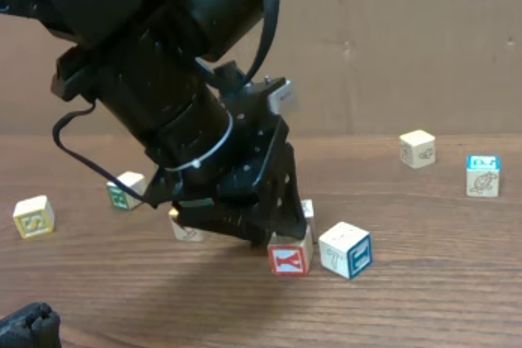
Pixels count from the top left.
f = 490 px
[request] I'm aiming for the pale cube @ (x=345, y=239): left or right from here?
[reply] Going by the photo, right.
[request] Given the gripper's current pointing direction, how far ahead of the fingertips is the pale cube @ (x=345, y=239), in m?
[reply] 0.25 m more.
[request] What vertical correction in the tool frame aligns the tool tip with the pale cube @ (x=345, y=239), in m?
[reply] Move the gripper 0.15 m down.
